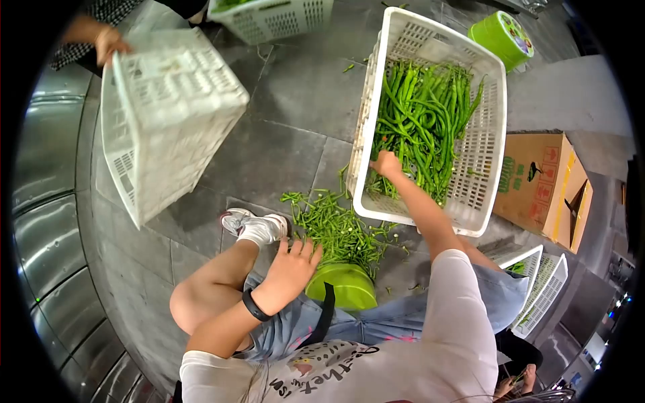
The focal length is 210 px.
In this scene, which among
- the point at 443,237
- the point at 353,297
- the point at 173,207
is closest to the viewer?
the point at 443,237

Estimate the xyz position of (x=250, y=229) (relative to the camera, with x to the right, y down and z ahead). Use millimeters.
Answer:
(-239, 69, 608)

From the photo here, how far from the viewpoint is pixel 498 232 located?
0.748 m

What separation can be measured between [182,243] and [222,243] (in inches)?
10.15

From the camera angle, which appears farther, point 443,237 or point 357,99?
point 357,99

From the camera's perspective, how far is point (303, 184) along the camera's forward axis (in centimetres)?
70.2

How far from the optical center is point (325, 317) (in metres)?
0.434

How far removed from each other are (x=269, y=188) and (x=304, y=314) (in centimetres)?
44.3

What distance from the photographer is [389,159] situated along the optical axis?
51.4 cm

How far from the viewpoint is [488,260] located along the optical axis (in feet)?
1.471

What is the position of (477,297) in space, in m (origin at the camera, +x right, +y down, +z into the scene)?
(0.207, 0.124, 0.209)

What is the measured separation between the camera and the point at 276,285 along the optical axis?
30.2 cm

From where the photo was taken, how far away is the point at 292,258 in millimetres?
345

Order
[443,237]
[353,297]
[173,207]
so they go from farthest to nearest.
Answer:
[173,207] > [353,297] > [443,237]

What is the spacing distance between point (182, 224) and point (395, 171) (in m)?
0.854

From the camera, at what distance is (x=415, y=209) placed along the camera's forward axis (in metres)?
0.398

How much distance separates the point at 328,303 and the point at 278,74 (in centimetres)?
73.9

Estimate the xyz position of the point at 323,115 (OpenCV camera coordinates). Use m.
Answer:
(-0.014, -0.307, 0.647)

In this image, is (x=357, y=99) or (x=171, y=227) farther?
(x=171, y=227)

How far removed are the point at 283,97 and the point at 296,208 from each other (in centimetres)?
39.4

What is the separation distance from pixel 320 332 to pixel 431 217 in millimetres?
339

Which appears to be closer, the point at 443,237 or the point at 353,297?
the point at 443,237

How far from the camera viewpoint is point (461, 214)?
539 mm
